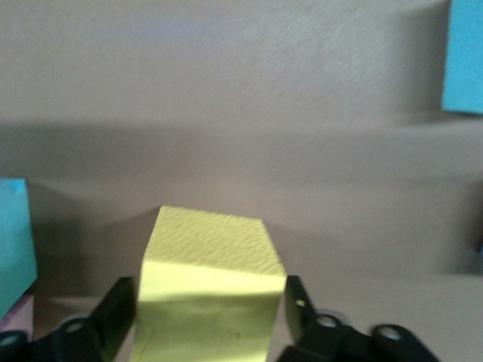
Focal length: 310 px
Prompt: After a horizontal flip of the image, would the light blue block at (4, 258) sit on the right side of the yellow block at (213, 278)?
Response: yes

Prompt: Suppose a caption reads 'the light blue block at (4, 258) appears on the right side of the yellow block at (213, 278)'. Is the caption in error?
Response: yes

